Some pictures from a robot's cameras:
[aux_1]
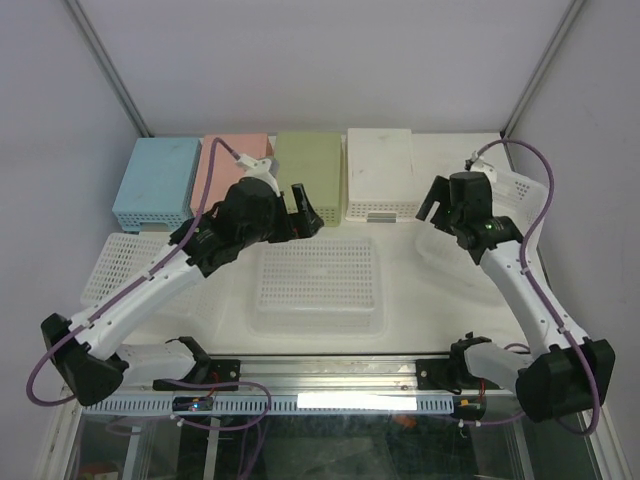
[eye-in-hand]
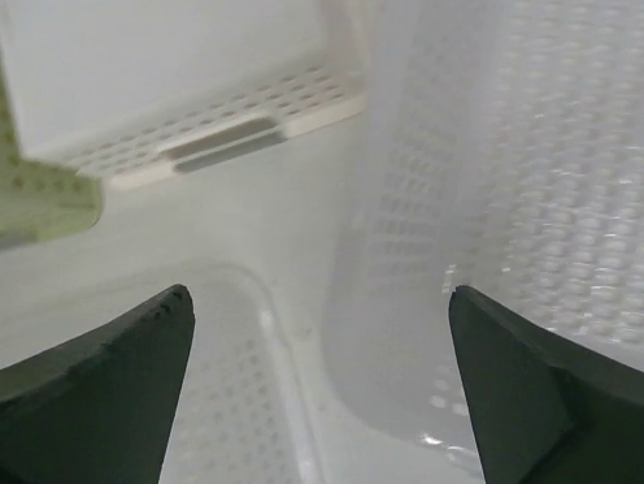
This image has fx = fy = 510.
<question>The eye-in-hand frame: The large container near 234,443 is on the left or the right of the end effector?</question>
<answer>The side of the gripper that the large container near 234,443 is on is the left.</answer>
